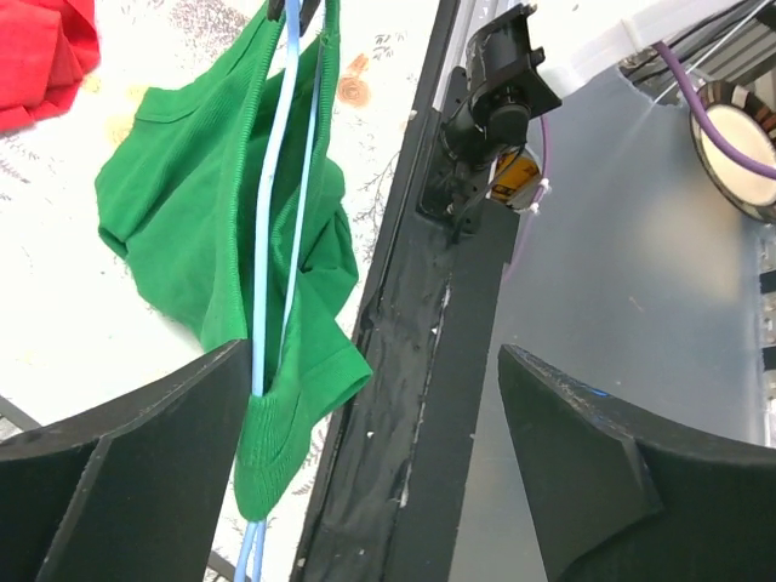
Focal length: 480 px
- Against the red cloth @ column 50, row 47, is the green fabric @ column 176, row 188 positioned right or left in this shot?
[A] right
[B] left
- A
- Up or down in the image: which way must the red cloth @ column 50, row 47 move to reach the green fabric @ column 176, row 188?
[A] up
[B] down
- B
